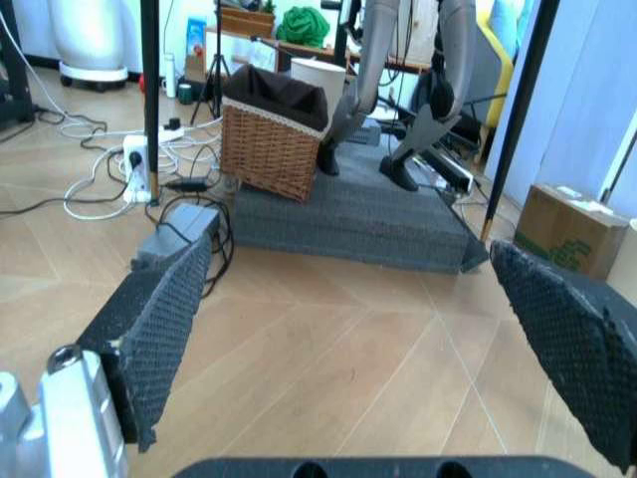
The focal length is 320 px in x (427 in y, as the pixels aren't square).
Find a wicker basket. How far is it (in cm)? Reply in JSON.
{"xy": [269, 151], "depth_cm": 98.7}
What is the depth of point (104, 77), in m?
2.110
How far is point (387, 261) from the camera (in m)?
1.072
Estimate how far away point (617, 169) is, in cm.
124.7
